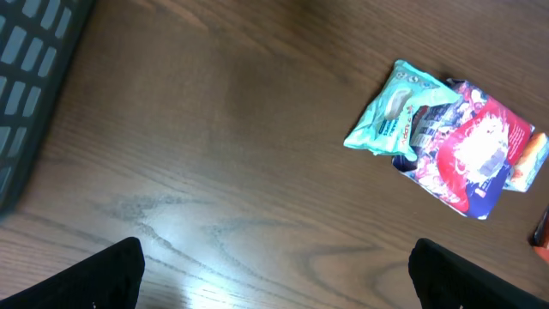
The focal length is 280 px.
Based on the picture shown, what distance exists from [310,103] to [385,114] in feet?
0.283

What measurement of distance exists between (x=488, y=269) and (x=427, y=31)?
0.340 metres

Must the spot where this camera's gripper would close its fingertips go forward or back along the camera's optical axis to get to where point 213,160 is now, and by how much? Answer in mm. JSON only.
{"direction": "forward", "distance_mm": 222}

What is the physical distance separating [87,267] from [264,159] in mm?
261

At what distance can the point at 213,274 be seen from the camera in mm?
321

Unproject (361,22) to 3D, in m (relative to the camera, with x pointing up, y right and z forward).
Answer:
(0.164, 0.106, 0.344)

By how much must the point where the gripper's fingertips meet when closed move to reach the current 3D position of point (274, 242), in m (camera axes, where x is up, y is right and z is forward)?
(-0.070, -0.001, 0.238)

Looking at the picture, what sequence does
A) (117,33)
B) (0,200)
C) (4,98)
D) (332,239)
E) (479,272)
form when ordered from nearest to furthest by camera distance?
1. (479,272)
2. (4,98)
3. (0,200)
4. (117,33)
5. (332,239)

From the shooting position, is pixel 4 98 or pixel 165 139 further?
pixel 165 139

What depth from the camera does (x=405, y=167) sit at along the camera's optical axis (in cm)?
31.8

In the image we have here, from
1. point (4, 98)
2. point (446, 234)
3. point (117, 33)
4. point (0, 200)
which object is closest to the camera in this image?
point (4, 98)

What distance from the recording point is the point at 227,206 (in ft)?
1.055

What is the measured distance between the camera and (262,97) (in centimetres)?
32.5

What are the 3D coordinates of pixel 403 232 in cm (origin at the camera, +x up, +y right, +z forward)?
(-10.1, 16.7, 36.4)

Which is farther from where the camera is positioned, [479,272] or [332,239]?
[332,239]

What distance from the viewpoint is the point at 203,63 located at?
1.024ft

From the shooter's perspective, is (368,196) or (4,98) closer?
(4,98)

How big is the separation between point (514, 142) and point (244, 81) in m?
0.320

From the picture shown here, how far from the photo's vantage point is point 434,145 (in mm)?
304

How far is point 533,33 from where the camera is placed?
1.277ft

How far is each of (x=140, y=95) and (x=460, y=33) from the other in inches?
16.21

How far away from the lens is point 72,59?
288 millimetres

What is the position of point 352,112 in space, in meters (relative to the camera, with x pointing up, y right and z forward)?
(0.053, 0.095, 0.345)

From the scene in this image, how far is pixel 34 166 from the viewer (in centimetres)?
28.4

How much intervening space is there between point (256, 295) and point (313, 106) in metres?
0.236

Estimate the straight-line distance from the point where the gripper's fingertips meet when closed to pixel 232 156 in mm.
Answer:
233

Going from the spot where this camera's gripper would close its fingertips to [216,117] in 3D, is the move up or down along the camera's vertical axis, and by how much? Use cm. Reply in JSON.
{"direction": "up", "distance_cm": 7.7}
